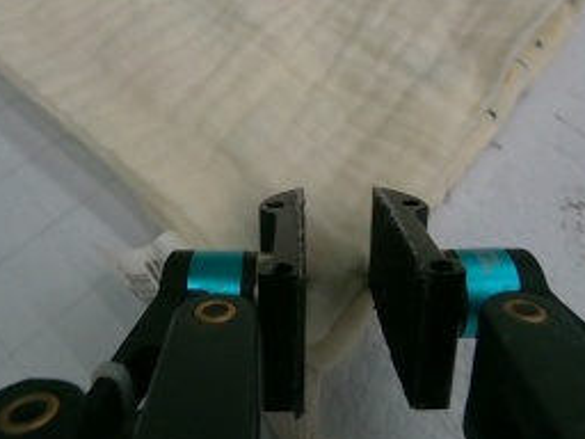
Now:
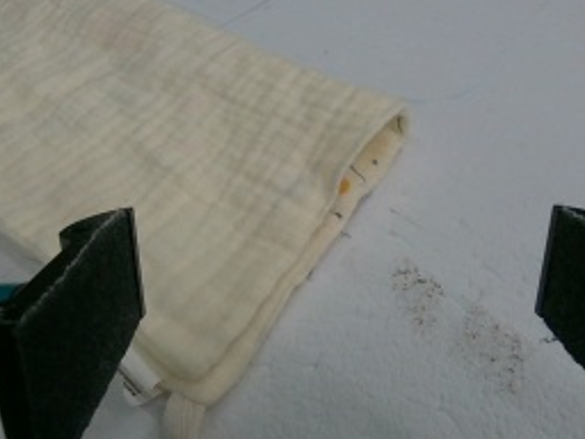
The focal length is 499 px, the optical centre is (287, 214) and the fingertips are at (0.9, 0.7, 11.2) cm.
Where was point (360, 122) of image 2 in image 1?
out of view
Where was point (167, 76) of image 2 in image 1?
out of view
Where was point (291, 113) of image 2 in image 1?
out of view
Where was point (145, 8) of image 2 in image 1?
out of view
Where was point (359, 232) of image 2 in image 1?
[514, 143]
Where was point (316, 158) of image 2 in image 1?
[468, 30]
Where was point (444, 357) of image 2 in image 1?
out of view
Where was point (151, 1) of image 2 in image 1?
out of view
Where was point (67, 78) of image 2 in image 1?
out of view
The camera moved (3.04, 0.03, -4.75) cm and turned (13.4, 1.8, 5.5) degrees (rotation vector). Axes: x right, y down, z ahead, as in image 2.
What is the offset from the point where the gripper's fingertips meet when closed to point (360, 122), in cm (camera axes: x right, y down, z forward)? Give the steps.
In image 1: out of view, so can't triangulate
Depth by eye ≈ 19.5 cm
Right of the camera = (x - centre x) * depth / focal length = (360 - 287) * 19.5 / 499 = 2.9 cm
Down from the camera = (y - centre y) * depth / focal length = (122 - 214) * 19.5 / 499 = -3.6 cm
Offset = (right, down, depth) - fingertips = (2.9, -3.6, 19.5) - (0.9, 0.7, 11.2) = (2.0, -4.3, 8.3) cm
Between the fingers? no
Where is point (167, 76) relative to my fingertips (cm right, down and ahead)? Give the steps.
In image 1: out of view, so can't triangulate
Depth by eye ≈ 23.5 cm
Right of the camera = (x - centre x) * depth / focal length = (167 - 287) * 23.5 / 499 = -5.7 cm
Down from the camera = (y - centre y) * depth / focal length = (76 - 214) * 23.5 / 499 = -6.5 cm
Offset = (right, down, depth) - fingertips = (-5.7, -6.5, 23.5) - (0.9, 0.7, 11.2) = (-6.6, -7.2, 12.3) cm
Between the fingers? no
